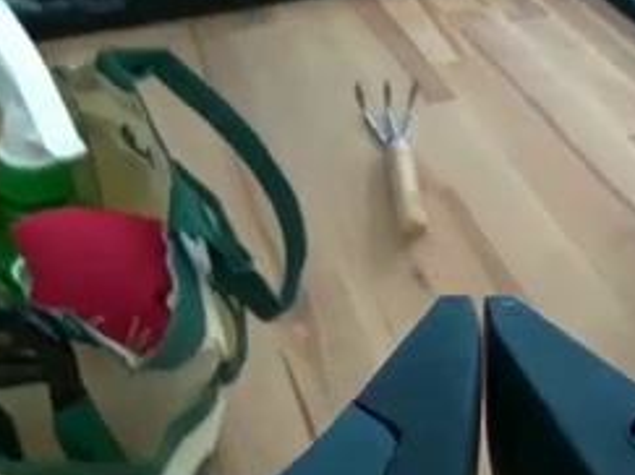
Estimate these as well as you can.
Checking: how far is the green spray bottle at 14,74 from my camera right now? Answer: approximately 332 mm
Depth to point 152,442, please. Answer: approximately 281 mm
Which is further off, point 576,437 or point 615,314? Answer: point 615,314
